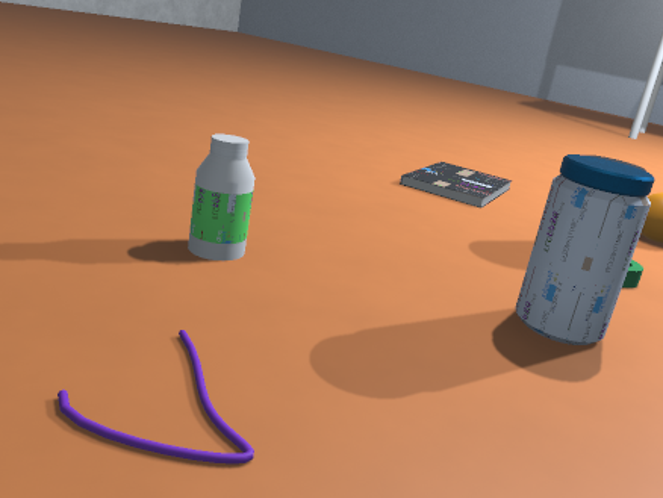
> What's the depth to pixel (297, 229), in centimetres? Tell me briefly.
Looks like 62.9 cm.
> Tell me the distance from the camera to the jar at (583, 249). [centimetres] Tell me briefly.
Estimated at 45.4 cm.
> Using depth, how far is pixel (551, 282) from the jar at (583, 249), in centimetres? Answer in a sentence.
I get 3.6 cm.
> Give me the depth of the book at (457, 183). [centimetres] Answer in a sentence.
The book at (457, 183) sits about 89.5 cm away.
> What is the Euclidean distance between the book at (457, 183) and the bottle at (221, 200), in centimetres? Tell me briefly.
~48.0 cm
> Tell me how far into the scene pixel (236, 146) sits, measured from the camera. [centimetres] Tell me briefly.
49.7 cm.
> Which object has the greater depth, the bottle at (221, 200) or pixel (424, 177)? Answer in a sentence.
Pixel (424, 177) is the more distant one.
> Which is nearer in depth, pixel (556, 309) or pixel (380, 424)? Answer in a sentence.
It looks like pixel (380, 424) is nearer.
